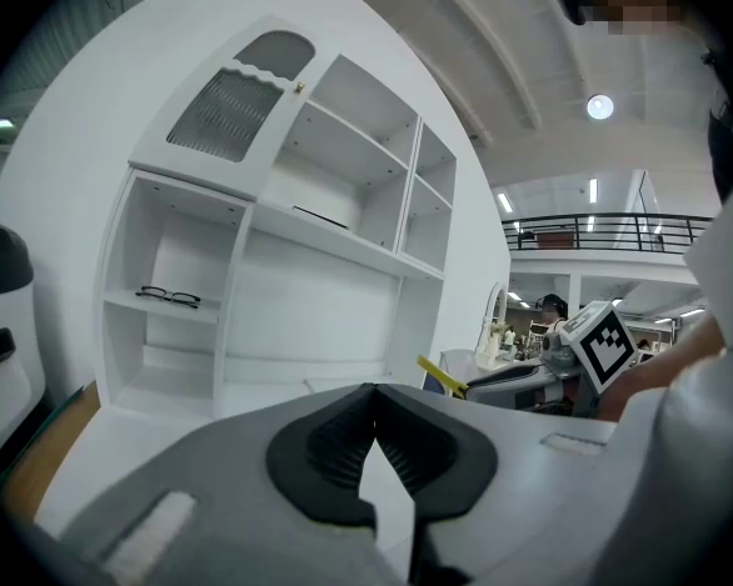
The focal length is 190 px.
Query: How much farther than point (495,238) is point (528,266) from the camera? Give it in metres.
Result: 1.50
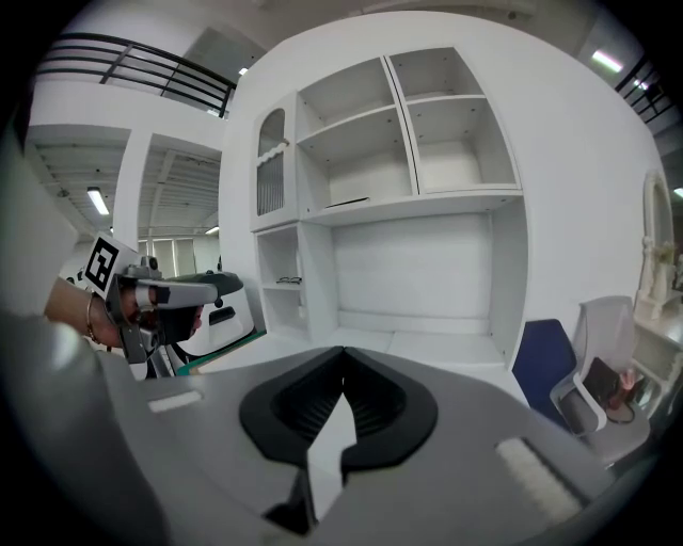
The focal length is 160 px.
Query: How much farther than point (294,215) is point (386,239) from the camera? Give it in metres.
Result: 0.13
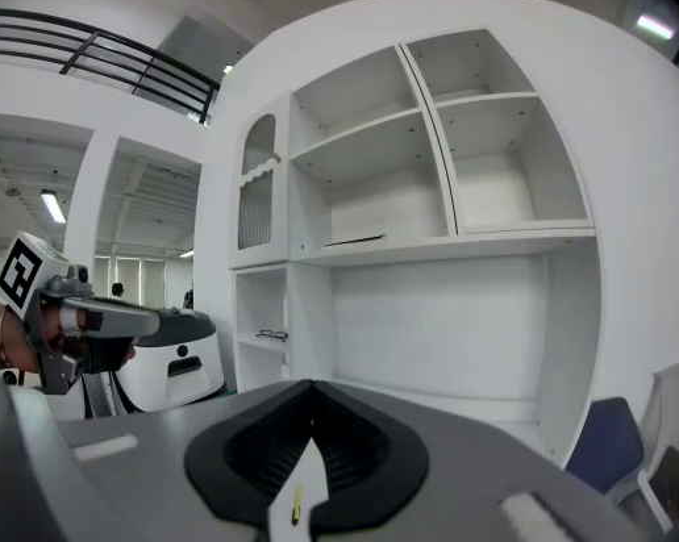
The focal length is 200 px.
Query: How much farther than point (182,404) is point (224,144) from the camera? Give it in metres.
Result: 0.66
